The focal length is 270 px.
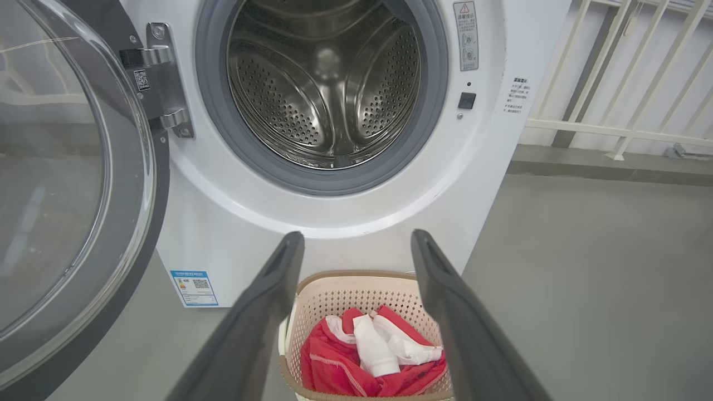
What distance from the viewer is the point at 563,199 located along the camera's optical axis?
126.2 cm

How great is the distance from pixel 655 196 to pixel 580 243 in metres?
0.834

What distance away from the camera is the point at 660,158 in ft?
4.790

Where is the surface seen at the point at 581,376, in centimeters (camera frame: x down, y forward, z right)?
(36.3, 57.1, 49.0)

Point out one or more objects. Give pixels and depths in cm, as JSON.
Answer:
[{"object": "drum", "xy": [328, 94], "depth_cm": 79.1}, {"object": "washing machine door", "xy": [72, 184], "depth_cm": 26.1}]

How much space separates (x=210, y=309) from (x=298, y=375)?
326mm

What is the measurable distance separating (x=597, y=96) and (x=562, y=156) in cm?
33.0

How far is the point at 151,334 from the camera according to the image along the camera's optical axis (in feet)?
1.916

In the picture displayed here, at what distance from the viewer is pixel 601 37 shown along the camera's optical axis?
117.2 centimetres

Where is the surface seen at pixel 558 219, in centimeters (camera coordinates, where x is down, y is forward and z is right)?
(3.3, 110.8, 83.1)

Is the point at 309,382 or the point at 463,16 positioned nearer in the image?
the point at 463,16

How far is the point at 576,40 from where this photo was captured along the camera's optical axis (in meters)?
1.198

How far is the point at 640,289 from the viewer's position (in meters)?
0.806

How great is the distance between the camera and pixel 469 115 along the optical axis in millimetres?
422

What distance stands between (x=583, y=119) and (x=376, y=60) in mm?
1337

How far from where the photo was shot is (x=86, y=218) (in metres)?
0.278

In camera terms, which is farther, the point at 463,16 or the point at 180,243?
the point at 180,243

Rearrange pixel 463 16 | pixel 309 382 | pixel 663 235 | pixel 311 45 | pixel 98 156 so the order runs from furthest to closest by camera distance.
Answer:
1. pixel 663 235
2. pixel 311 45
3. pixel 309 382
4. pixel 463 16
5. pixel 98 156
